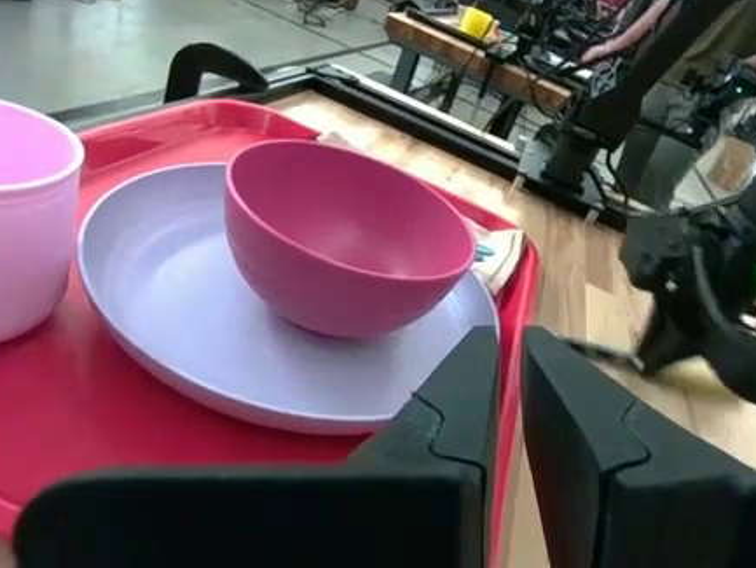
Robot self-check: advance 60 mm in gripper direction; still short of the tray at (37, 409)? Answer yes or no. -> yes
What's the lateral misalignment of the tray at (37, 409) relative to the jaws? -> 0.197 m left.
